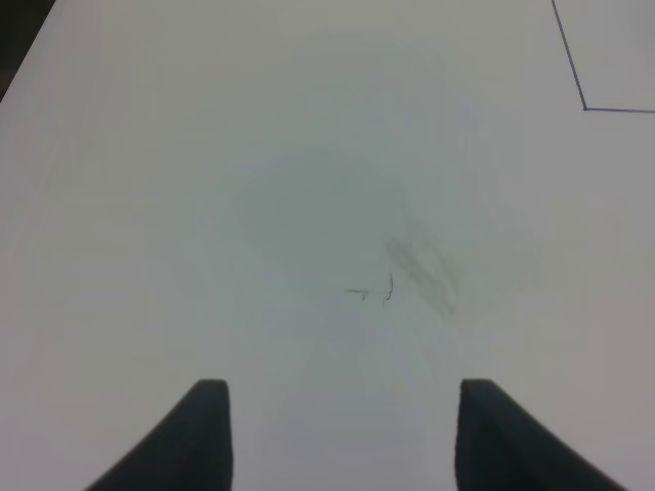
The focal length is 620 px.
Question: Give me the depth of the point at (584, 105). In inches, please. Digits only.
Answer: 19.8

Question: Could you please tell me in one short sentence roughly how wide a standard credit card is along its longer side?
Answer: A standard credit card is about 8.6 centimetres along its longer side.

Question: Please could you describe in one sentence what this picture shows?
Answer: The picture shows a pale grey surface with a few small marks and smudges, a thin dark line at one corner, and two black gripper fingers at the bottom edge.

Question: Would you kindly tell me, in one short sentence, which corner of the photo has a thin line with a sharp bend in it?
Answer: The thin bent line is in the top right corner.

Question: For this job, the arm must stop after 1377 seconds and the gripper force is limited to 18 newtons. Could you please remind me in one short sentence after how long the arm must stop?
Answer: The arm must stop after 1377 seconds.

Question: Give me the depth of pixel (477, 325). In inches, please. Digits only.
Answer: 15.6

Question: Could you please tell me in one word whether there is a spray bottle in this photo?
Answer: No

